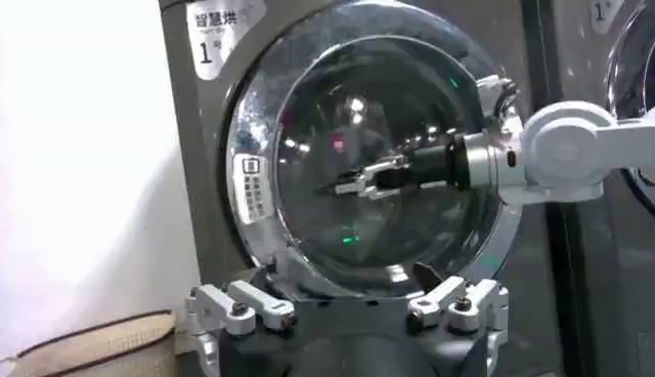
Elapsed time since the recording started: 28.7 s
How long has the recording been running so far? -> The recording has been running for 28.7 seconds.
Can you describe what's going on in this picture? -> A white robot arm reaches in from the right in front of the round glass door of a large grey laundry machine. A dark gripper with pale metal linkages shows at the bottom edge, and part of a similar machine is visible on the right. To the left there is a bright white area with a tan basket below it.
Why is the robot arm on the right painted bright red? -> It's actually white, not red.
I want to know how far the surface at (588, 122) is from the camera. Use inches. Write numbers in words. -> Thirteen inches
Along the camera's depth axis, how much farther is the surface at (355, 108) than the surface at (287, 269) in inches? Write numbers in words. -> Three inches
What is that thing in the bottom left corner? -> It looks like a tan basket with a dark rim.
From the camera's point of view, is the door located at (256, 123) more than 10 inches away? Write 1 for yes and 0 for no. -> 1
